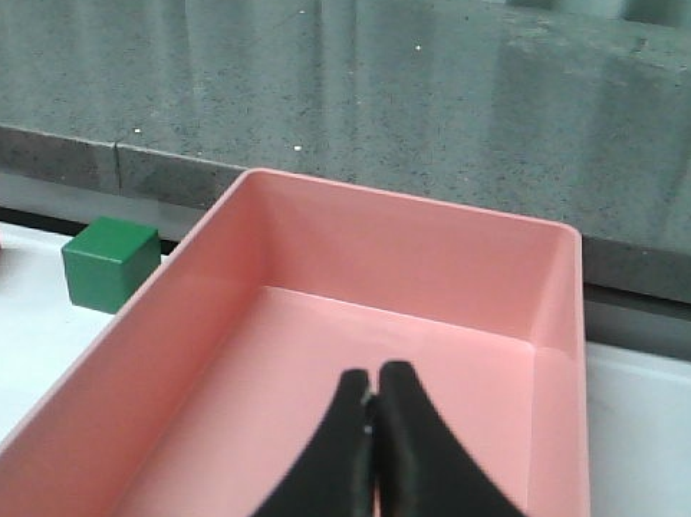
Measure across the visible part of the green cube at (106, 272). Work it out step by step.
Real span ≈ 6.7 cm
Edges: (97, 309), (119, 220)
Apparent span = √((119 − 97)² + (309 − 220)²) = 92 px
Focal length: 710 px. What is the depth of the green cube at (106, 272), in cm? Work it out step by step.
Distance = focal length × real span / apparent span = 710 × 6.7 / 92 = 51.7 cm
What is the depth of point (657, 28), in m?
1.01
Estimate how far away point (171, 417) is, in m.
0.43
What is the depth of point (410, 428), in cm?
9.0
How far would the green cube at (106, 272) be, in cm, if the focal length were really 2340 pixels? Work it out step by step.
Distance = focal length × real span / apparent span = 2340 × 6.7 / 92 = 170.4 cm
